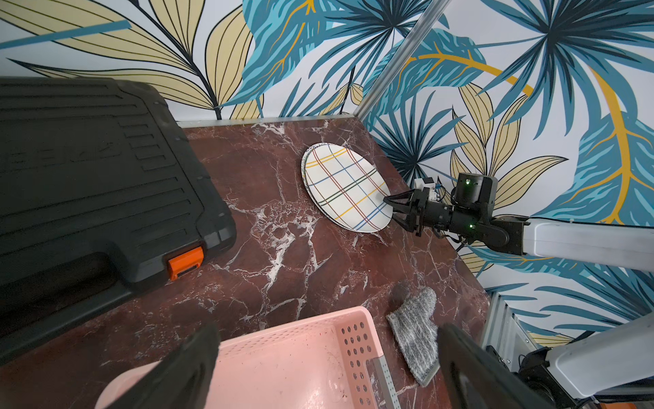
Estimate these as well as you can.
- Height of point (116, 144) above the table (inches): 3.1
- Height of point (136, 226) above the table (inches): 3.1
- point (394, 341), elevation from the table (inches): 0.0
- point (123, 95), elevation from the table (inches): 3.1
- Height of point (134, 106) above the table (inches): 3.1
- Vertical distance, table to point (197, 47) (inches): 5.0
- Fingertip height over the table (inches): 10.8
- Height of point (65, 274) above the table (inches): 2.5
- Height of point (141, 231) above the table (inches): 3.1
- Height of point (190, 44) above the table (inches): 5.0
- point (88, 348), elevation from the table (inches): 0.0
